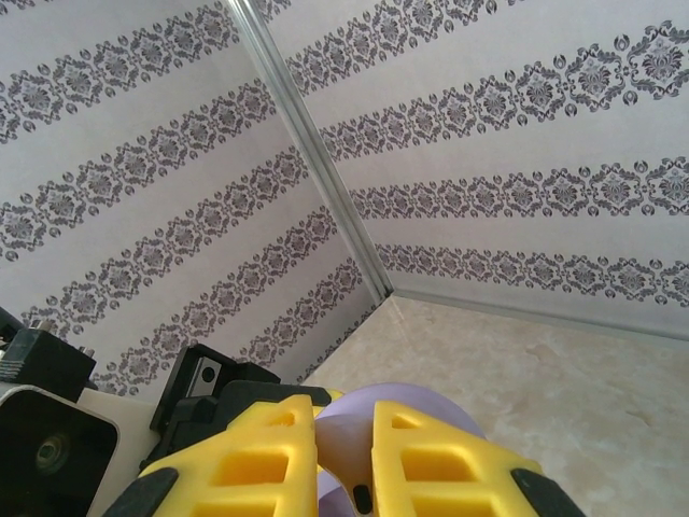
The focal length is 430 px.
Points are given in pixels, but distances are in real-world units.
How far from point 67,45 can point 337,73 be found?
1.302 feet

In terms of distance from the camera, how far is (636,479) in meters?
0.422

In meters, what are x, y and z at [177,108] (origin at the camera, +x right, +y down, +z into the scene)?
(-0.277, -0.255, 0.694)

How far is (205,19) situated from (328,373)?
655 millimetres

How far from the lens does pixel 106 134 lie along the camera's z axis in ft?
2.082

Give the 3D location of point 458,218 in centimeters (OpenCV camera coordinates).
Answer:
(18.9, -7.5, 70.6)

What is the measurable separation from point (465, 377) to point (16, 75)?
75.7 cm

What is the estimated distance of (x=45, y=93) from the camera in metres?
0.585

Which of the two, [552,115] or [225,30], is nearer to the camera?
[552,115]

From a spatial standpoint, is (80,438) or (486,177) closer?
(80,438)

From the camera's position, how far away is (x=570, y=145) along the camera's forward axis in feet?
1.664

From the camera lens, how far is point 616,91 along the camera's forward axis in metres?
0.440

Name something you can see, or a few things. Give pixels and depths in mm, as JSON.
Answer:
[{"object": "corner post", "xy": [312, 151], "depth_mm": 840}]

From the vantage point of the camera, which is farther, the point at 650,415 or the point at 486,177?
the point at 486,177

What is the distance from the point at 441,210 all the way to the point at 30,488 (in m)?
0.682

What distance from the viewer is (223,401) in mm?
141

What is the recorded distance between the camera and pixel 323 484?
0.106 meters

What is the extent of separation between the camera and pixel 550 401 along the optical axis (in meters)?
0.539
